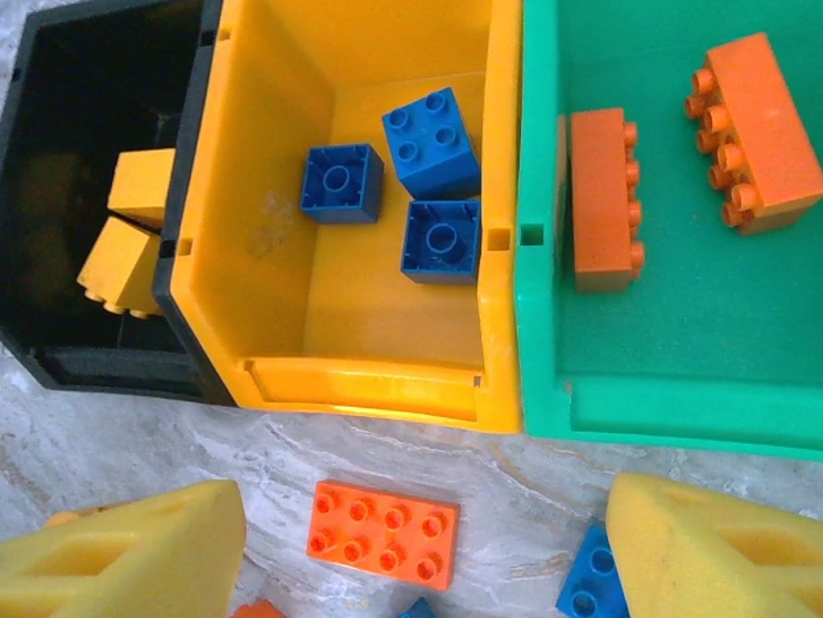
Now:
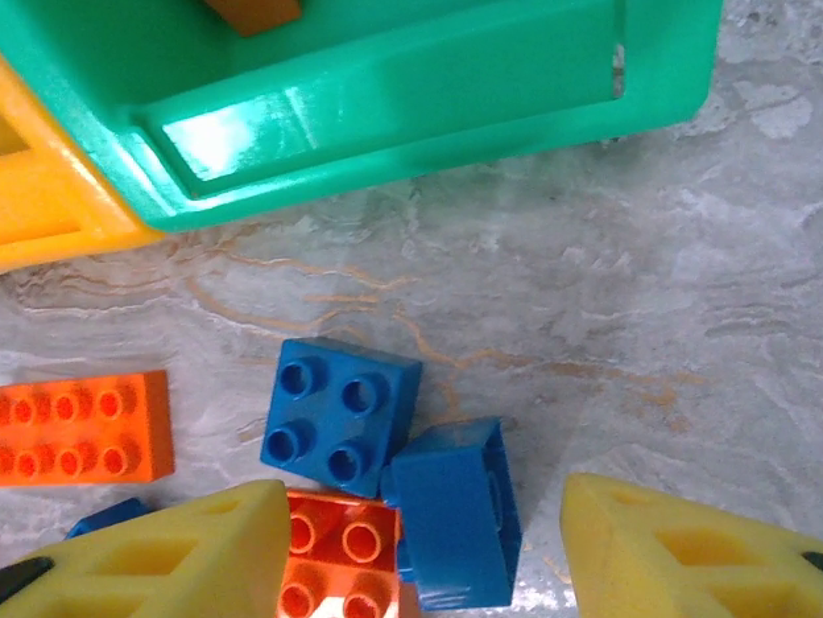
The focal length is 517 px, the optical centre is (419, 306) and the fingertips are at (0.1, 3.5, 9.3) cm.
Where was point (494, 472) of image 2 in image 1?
out of view
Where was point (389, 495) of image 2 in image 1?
out of view
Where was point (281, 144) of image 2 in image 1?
[645, 415]
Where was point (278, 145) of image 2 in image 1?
[642, 415]
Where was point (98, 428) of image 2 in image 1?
[416, 541]
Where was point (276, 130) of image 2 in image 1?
[649, 408]
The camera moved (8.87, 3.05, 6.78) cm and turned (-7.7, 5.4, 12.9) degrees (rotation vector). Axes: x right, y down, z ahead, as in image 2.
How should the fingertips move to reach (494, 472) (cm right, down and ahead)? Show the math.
In image 1: out of view, so can't triangulate
Estimated depth: about 11.0 cm
Right of the camera = (x - centre x) * depth / focal length = (494 - 419) * 11.0 / 517 = 1.6 cm
Down from the camera = (y - centre y) * depth / focal length = (472 - 306) * 11.0 / 517 = 3.5 cm
From the fingertips = (right, down, depth) - fingertips = (1.6, 3.5, 11.0) - (0.1, 3.5, 9.3) = (1.5, 0.0, 1.7) cm
Is that point where the fingertips would close? no
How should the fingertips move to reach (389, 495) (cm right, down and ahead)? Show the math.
In image 1: out of view, so can't triangulate
Estimated depth: about 10.8 cm
Right of the camera = (x - centre x) * depth / focal length = (389 - 419) * 10.8 / 517 = -0.6 cm
Down from the camera = (y - centre y) * depth / focal length = (495 - 306) * 10.8 / 517 = 3.9 cm
From the fingertips = (right, down, depth) - fingertips = (-0.6, 3.9, 10.8) - (0.1, 3.5, 9.3) = (-0.7, 0.4, 1.5) cm
Is that point where the fingertips would close? maybe
